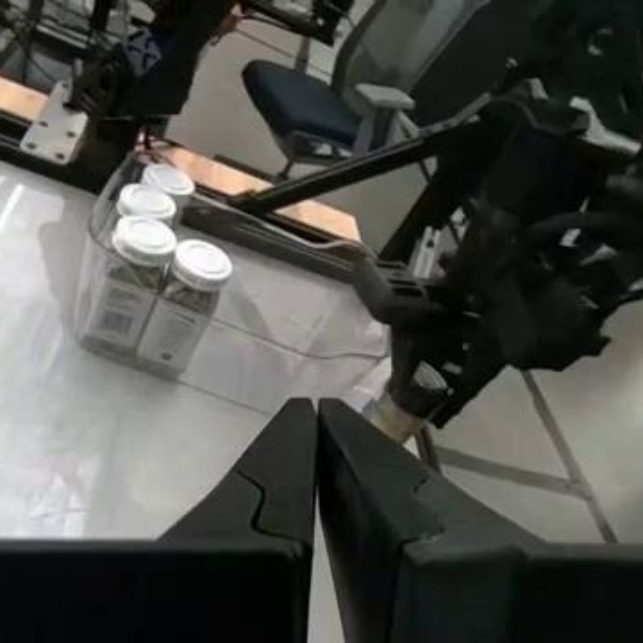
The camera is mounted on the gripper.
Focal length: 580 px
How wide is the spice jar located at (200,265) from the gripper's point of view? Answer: Looks like 3.9 cm.
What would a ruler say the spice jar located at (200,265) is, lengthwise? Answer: It's about 11.1 cm long.
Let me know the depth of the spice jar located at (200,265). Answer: Roughly 43.0 cm.
